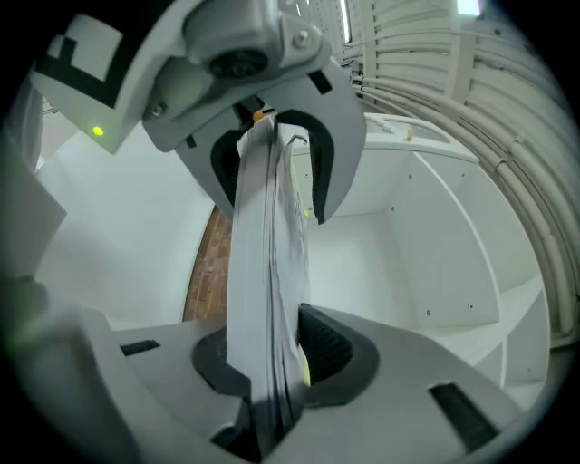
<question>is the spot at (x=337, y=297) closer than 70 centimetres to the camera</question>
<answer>yes</answer>
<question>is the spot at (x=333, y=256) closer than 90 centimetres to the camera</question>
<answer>yes</answer>
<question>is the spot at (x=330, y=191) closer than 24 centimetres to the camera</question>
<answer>yes</answer>
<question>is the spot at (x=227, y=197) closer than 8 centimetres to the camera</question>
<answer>no</answer>
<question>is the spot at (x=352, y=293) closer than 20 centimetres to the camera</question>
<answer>no</answer>
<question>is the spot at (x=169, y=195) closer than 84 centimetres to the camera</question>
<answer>yes</answer>
